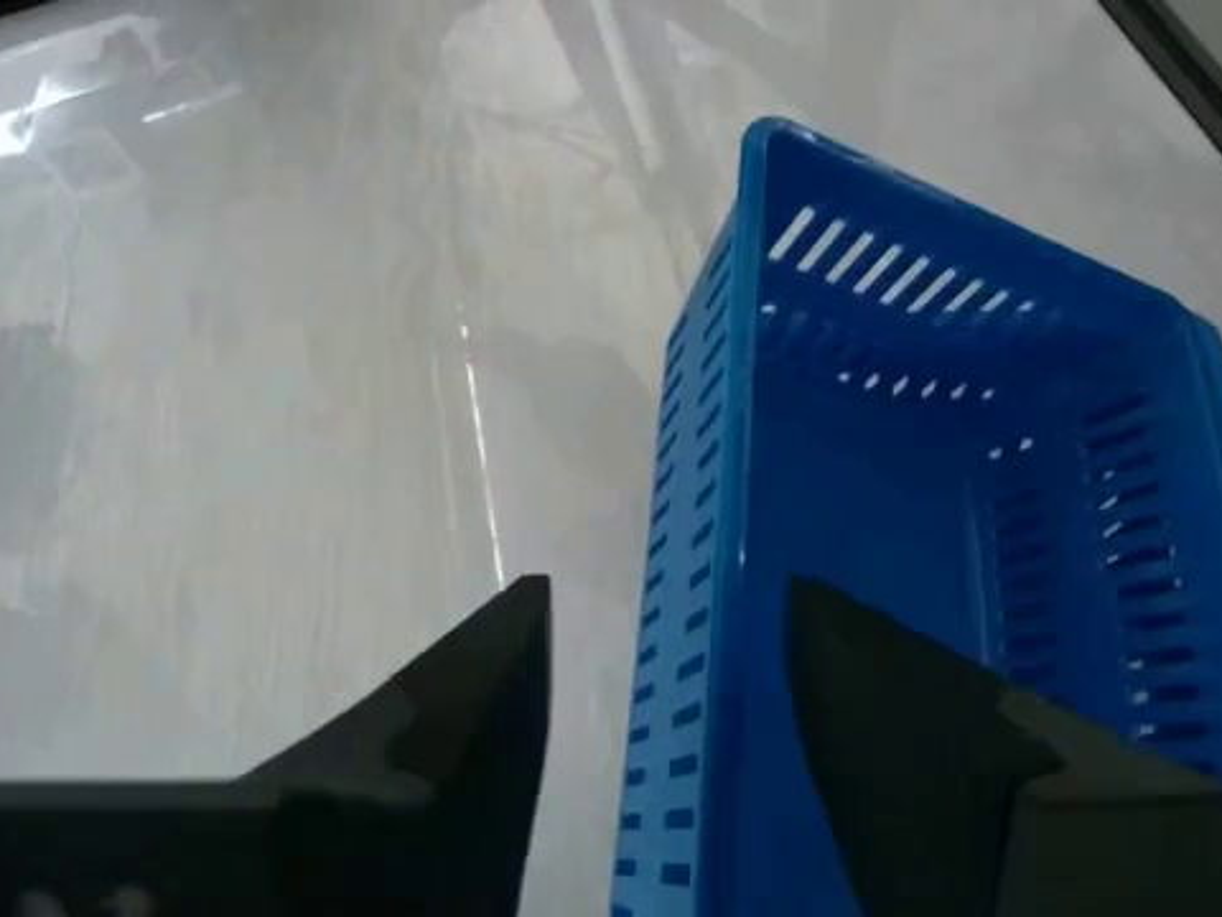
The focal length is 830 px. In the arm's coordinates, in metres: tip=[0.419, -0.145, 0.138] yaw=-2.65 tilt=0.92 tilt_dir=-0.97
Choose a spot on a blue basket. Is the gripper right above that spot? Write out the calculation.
Blue basket: pixel (953, 441)
Where the gripper would land: (709, 805)
Error right in the picture ≈ 0.073 m
Error up in the picture ≈ 0.081 m
Picture right, in the arm's axes = (cos(yaw), sin(yaw)) = (cos(-2.65), sin(-2.65)) = (-0.882, -0.472)
Picture up, in the arm's axes = (-sin(yaw), cos(yaw)) = (0.472, -0.882)
Move = error right × picture right + error up × picture up = 0.073 × (-0.882, -0.472) + 0.081 × (0.472, -0.882) = (-0.026, -0.106) m
Target = tip + move = (0.419, -0.145) + (-0.026, -0.106) = (0.393, -0.251) m
Distance to move = √((-0.026)² + (-0.106)²) = 0.109 m
Lined up (within 0.02 m)? 0.109 ≥ 0.02, so no
